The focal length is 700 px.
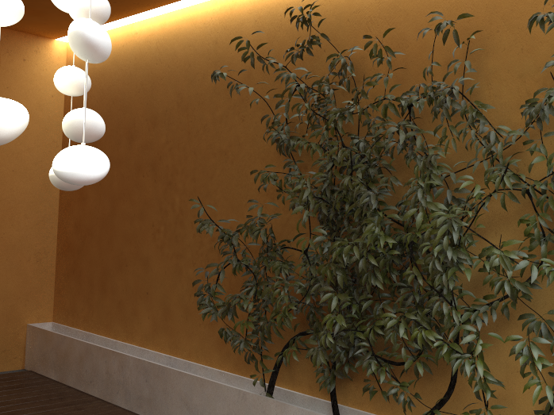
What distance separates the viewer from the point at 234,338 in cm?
410

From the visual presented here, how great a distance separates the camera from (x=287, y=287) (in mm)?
3765

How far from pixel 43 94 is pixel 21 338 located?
2.21 m

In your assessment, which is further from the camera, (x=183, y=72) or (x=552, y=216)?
(x=183, y=72)

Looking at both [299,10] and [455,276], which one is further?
[299,10]

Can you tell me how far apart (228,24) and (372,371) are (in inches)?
104

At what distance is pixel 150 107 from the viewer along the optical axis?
5500 millimetres

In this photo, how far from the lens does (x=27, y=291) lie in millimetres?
6260

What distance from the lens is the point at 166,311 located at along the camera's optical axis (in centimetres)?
525

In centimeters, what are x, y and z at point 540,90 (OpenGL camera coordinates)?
(118, 52, -317)

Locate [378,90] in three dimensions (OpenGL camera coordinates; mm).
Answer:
(569, 662, -3967)

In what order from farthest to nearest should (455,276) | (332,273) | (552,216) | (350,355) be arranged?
(350,355) > (332,273) > (552,216) > (455,276)

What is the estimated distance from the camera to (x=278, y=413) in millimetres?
4067

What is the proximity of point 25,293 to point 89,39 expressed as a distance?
569cm

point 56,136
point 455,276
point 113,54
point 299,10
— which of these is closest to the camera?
point 455,276

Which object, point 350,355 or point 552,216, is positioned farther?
point 350,355

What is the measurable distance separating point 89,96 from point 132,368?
8.13 feet

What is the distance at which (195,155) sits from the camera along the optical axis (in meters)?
5.08

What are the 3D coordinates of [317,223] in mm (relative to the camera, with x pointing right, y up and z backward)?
(245, -95, -4242)

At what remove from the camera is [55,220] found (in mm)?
6441

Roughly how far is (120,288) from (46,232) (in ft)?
3.81

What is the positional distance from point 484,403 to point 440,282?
58 centimetres

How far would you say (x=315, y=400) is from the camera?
4.18 meters
